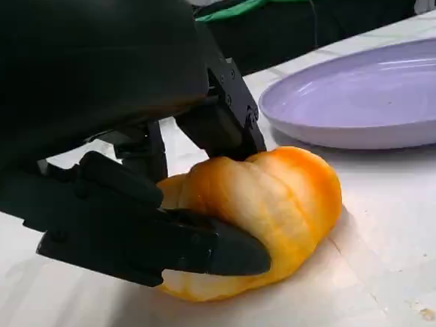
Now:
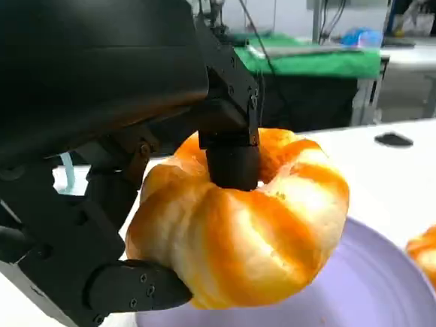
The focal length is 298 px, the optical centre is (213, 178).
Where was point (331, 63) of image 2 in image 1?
out of view
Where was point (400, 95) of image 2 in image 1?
out of view
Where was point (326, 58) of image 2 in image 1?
out of view
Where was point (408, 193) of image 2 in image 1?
out of view
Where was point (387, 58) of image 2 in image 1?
out of view
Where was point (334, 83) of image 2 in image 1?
out of view
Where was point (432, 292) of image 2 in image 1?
out of view
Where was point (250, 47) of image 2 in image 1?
out of view
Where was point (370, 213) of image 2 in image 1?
out of view
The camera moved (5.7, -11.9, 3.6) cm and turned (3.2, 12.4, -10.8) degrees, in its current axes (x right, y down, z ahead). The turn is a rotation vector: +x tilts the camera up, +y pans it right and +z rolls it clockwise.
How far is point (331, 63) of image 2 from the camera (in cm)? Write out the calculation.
Match in image 1: out of view, so can't triangulate
Estimated depth ≈ 82.4 cm
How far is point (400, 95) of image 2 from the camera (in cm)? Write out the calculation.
Match in image 1: out of view, so can't triangulate
Estimated depth ≈ 202.2 cm
